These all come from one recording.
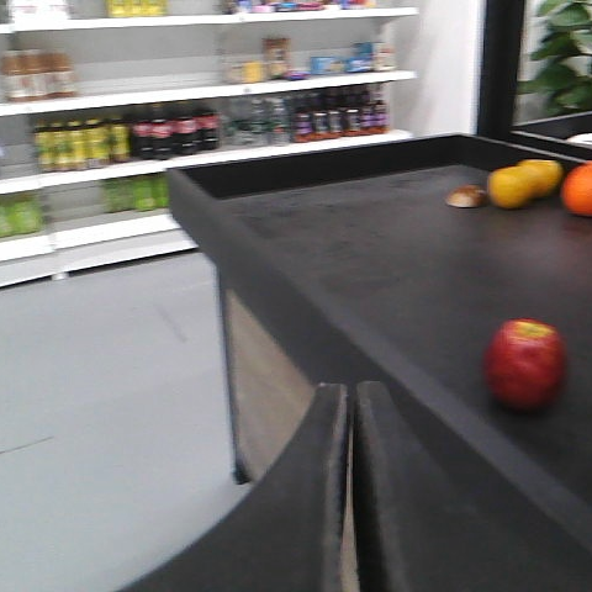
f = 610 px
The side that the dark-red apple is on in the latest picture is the right.
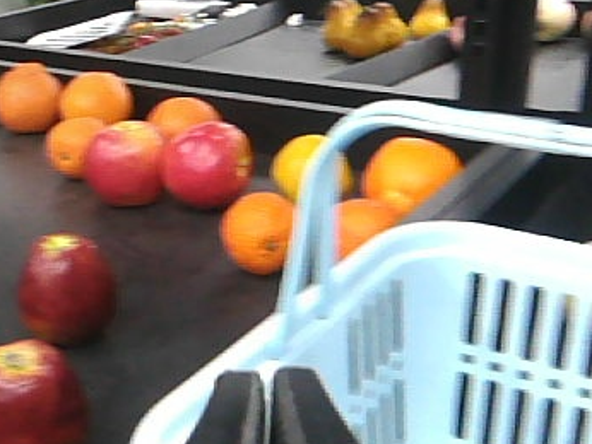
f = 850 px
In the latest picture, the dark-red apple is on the left.
